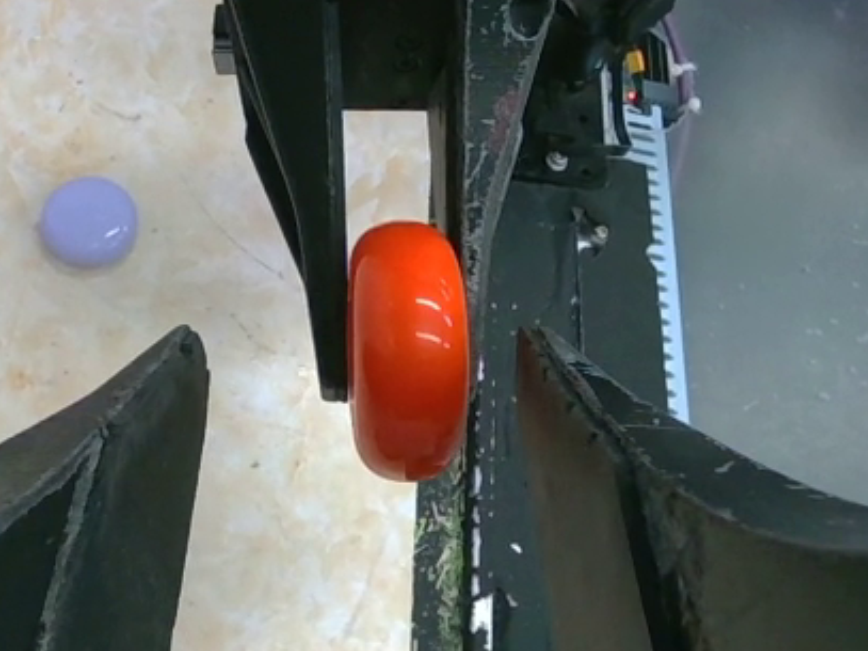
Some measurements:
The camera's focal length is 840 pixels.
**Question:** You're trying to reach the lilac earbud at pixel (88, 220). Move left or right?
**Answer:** Left.

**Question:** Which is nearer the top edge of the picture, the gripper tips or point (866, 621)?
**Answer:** The gripper tips.

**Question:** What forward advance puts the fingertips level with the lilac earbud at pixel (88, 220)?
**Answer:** 0.205 meters.

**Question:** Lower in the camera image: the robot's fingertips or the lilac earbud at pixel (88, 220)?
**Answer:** The robot's fingertips.

